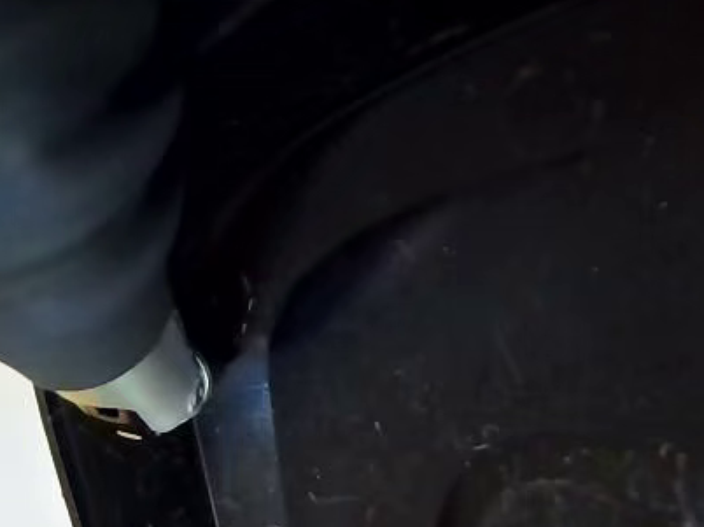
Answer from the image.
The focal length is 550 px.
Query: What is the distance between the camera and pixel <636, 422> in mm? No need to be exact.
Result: about 96 mm
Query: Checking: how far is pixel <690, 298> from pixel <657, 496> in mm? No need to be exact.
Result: about 32 mm
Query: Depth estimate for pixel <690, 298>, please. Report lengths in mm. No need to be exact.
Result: about 92 mm
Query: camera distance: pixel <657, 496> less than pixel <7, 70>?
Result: nope
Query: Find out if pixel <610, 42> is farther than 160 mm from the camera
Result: nope
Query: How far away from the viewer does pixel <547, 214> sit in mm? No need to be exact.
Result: about 96 mm
